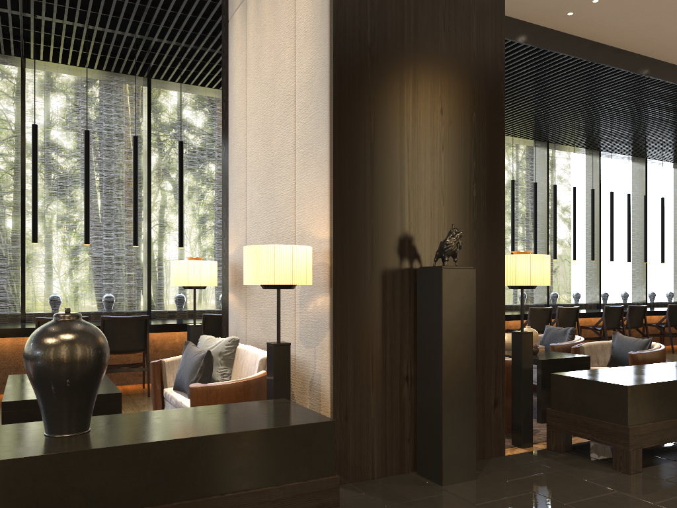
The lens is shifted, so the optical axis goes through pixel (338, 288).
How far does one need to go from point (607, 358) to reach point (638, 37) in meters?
4.24

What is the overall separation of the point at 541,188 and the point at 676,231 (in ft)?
13.8

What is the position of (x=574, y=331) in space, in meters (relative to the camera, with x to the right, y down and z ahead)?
(2.44, 0.44, 6.04)

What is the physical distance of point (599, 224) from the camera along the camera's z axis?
12.1 meters

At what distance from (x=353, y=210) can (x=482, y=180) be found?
0.97 m

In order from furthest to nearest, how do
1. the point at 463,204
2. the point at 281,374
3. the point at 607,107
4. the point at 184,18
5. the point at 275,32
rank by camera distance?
1. the point at 607,107
2. the point at 184,18
3. the point at 275,32
4. the point at 463,204
5. the point at 281,374

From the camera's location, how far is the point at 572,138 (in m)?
11.1

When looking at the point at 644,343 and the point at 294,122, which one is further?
the point at 644,343

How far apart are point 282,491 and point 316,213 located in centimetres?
167

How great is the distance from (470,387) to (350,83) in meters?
1.83

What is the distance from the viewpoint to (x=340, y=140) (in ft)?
10.6

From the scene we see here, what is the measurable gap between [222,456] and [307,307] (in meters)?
1.42

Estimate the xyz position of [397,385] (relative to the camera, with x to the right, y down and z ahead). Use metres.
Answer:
(0.34, 0.57, 3.42)

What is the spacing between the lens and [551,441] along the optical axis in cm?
392

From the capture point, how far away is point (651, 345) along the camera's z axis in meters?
5.30

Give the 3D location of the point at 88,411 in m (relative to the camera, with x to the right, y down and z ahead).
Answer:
(-0.98, 0.48, 2.30)

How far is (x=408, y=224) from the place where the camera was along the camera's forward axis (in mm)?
3459

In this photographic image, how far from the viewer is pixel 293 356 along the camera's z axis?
3.77m

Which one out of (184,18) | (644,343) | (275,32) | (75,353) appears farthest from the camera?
(184,18)

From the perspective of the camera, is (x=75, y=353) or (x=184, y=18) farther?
(x=184, y=18)

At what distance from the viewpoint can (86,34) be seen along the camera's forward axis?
278 inches

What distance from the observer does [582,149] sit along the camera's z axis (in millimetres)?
11949

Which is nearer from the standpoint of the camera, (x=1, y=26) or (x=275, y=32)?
(x=275, y=32)
